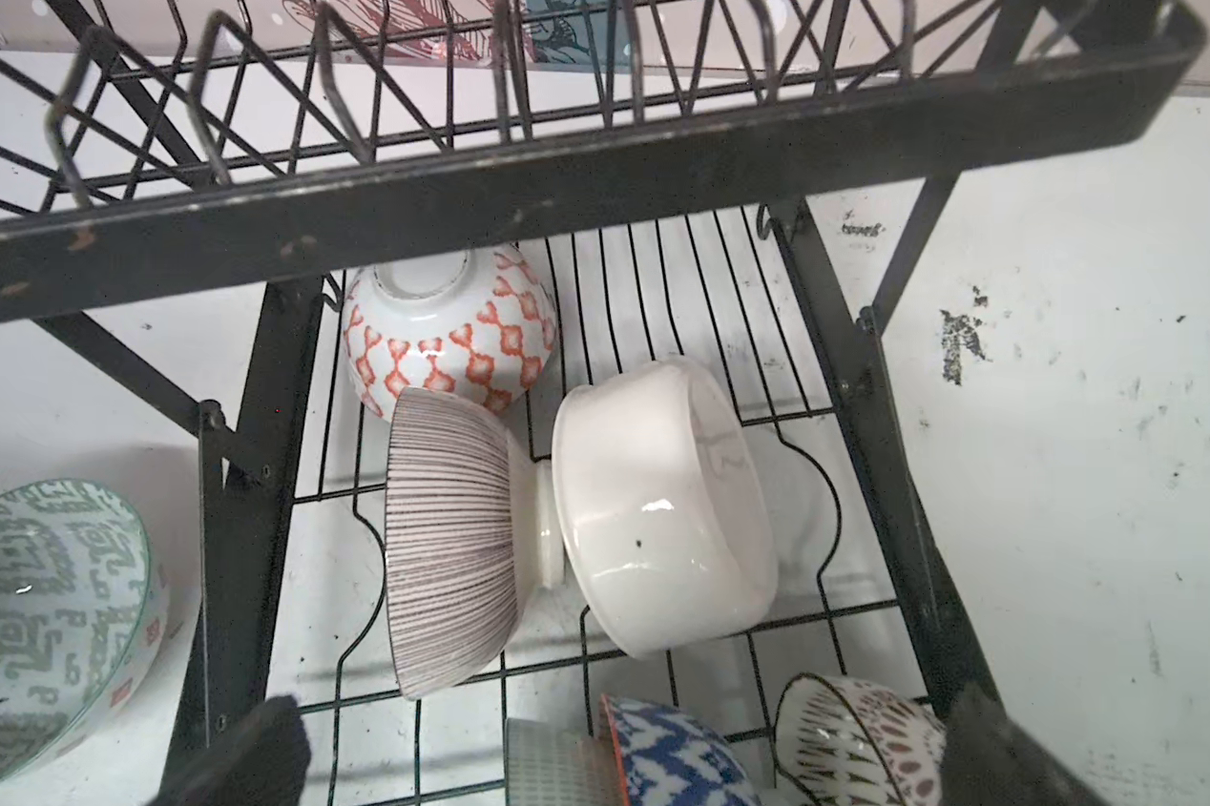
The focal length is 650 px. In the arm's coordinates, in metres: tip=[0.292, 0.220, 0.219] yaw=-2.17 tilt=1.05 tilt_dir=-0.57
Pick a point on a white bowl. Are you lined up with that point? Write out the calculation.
White bowl: at (447, 322)
Going straight down, the gripper lands at: (639, 769)
Error right in the picture: about -0.087 m
Error up in the picture: about 0.173 m
Picture right, in the arm's axes = (cos(yaw), sin(yaw)) = (cos(-2.17), sin(-2.17)) = (-0.564, -0.826)
Picture up, in the arm's axes = (-sin(yaw), cos(yaw)) = (0.826, -0.564)
Move = error right * picture right + error up * picture up = -0.087 * (-0.564, -0.826) + 0.173 * (0.826, -0.564) = (0.192, -0.026) m
Goal = tip + move = (0.292, 0.220) + (0.192, -0.026) = (0.484, 0.194) m
Distance to move = sqrt(0.192^2 + (-0.026)^2) = 0.194 m
Lined up (within 0.02 m)? 0.194 >= 0.02, so no
